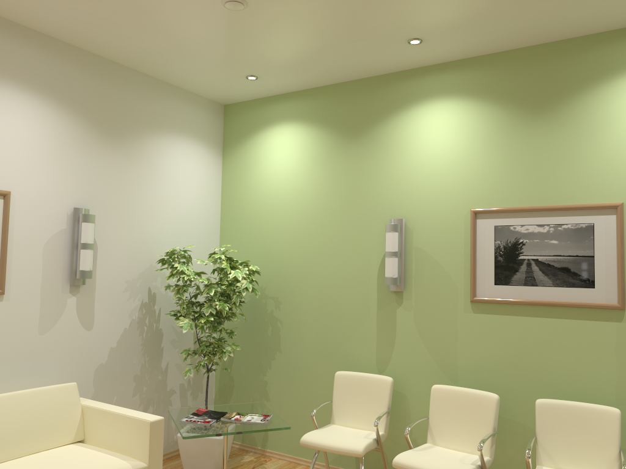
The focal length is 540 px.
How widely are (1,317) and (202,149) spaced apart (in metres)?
2.35

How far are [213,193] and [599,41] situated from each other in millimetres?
3497

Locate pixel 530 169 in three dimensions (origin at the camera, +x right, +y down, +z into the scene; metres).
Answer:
(1.56, -0.46, 3.87)

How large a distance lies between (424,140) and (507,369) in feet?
6.03

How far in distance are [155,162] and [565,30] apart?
3356 millimetres

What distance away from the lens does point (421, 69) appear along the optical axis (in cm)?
437

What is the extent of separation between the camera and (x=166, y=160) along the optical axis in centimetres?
486

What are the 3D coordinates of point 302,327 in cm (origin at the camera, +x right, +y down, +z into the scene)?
(-9, 83, 482)

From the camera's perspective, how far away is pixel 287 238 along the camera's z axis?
498 cm

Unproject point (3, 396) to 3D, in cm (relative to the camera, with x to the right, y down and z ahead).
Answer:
(-189, 99, 331)

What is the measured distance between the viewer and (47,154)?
12.8 feet

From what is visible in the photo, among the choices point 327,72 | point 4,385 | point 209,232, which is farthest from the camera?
point 209,232

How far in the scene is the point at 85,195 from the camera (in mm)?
4164

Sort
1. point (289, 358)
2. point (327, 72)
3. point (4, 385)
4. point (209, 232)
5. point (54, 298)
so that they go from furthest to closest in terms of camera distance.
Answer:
point (209, 232) > point (289, 358) > point (327, 72) > point (54, 298) > point (4, 385)

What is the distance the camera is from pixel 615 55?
3.63 m

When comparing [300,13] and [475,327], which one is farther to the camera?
[475,327]

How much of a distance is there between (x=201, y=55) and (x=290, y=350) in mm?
2611

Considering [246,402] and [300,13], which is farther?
[246,402]

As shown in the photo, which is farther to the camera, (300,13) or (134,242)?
(134,242)

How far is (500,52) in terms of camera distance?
13.3ft

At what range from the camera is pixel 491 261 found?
397 centimetres

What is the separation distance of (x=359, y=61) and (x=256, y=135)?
1391 millimetres

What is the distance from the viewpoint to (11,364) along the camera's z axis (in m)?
3.67
